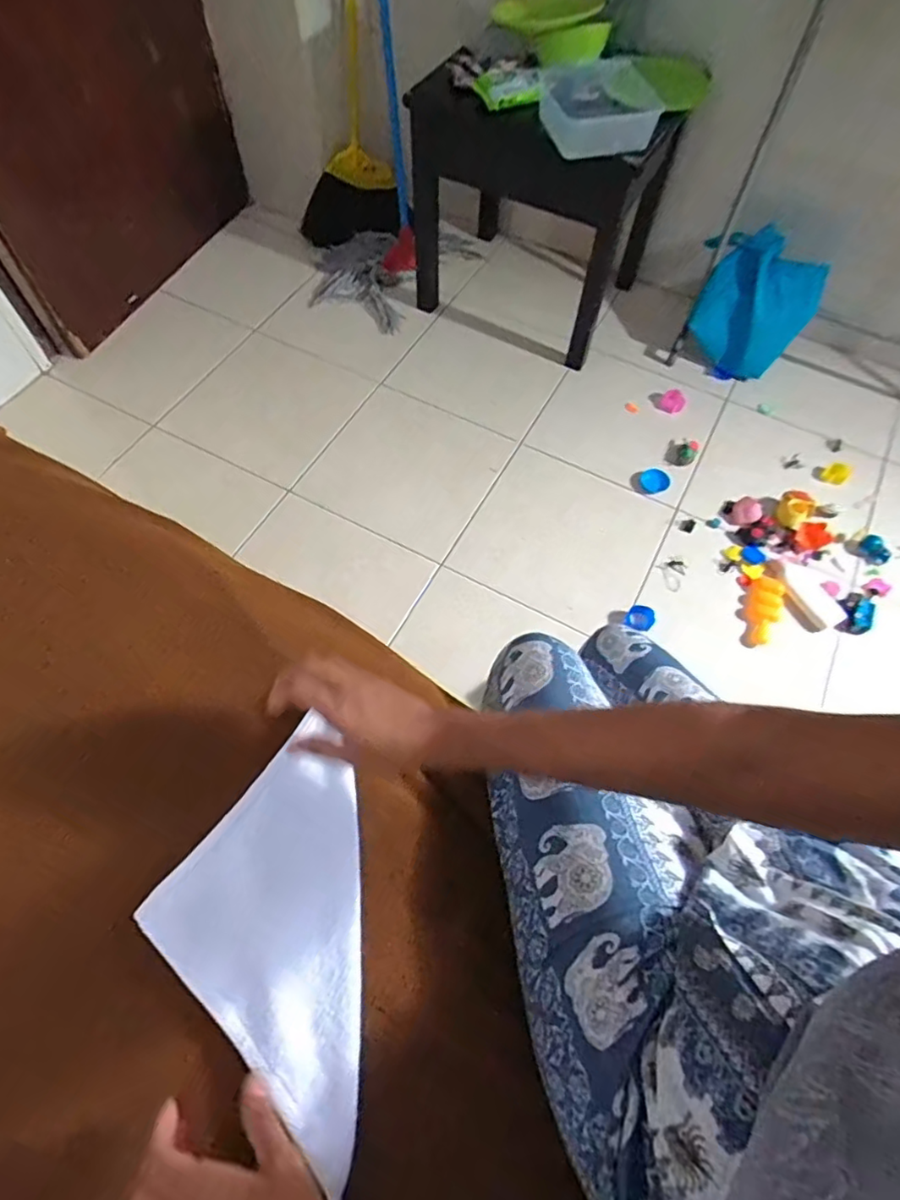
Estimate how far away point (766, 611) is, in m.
1.288
